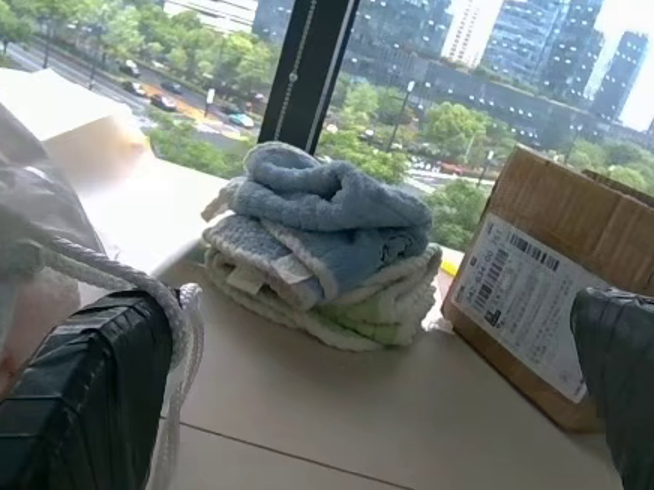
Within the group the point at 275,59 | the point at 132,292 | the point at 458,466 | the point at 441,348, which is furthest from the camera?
the point at 275,59

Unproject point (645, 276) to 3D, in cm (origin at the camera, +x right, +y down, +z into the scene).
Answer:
(16.5, 1.6, 31.0)

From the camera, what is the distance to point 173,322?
98 mm

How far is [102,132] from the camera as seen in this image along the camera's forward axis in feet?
1.440

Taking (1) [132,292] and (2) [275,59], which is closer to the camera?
(1) [132,292]

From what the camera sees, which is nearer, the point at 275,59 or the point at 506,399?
the point at 506,399

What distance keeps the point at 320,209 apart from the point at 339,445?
5.31 inches

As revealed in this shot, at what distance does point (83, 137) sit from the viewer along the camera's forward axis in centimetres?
42.5

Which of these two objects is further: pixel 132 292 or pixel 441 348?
pixel 441 348

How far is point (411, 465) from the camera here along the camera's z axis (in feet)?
0.891

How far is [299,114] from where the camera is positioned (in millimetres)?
832

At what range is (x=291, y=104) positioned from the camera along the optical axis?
82.8cm

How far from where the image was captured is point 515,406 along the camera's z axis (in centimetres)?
34.6

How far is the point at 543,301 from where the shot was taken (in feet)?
1.159

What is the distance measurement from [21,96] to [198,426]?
0.295m

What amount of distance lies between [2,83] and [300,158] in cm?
23.1

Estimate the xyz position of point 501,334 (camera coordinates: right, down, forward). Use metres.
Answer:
(0.110, 0.057, 0.377)

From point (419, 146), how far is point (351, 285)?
1.839 ft

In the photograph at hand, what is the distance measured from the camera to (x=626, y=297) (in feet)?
0.291

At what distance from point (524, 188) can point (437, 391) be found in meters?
0.140

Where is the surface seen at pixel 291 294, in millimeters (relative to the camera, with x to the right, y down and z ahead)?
(-20, 28, 330)

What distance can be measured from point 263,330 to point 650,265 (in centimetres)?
20.9

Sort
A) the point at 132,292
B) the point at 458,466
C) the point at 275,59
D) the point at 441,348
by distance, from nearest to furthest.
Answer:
the point at 132,292
the point at 458,466
the point at 441,348
the point at 275,59
